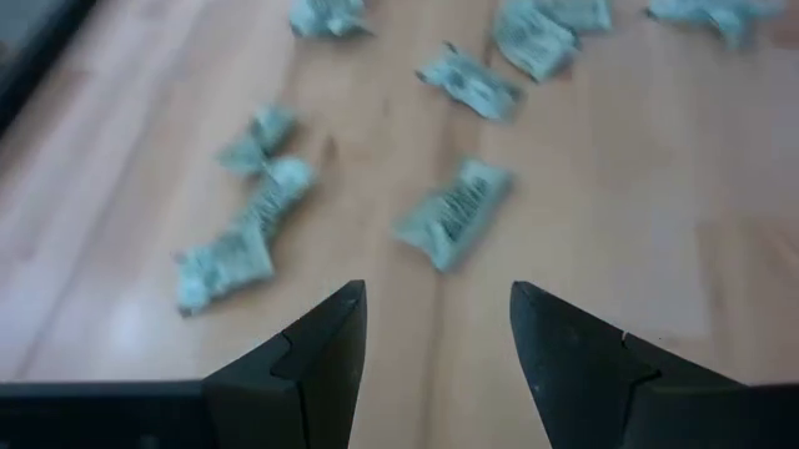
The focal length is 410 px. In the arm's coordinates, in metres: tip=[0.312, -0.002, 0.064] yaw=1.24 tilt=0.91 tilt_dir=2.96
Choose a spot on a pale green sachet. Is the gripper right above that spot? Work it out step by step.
Pale green sachet: at (442, 228)
Where the gripper would land: (458, 355)
Offset right in the picture ≈ -0.002 m
Offset up in the picture ≈ 0.052 m
Picture right, in the arm's axes = (cos(yaw), sin(yaw)) = (cos(1.24), sin(1.24)) = (0.325, 0.946)
Picture up, in the arm's axes = (-sin(yaw), cos(yaw)) = (-0.946, 0.325)
Move = offset right * picture right + offset up * picture up = -0.002 * (0.325, 0.946) + 0.052 * (-0.946, 0.325) = (-0.050, 0.015) m
Goal = tip + move = (0.312, -0.002) + (-0.050, 0.015) = (0.262, 0.013) m
Distance to move = sqrt((-0.050)^2 + 0.015^2) = 0.052 m
Lined up (within 0.02 m)? 0.052 >= 0.02, so no
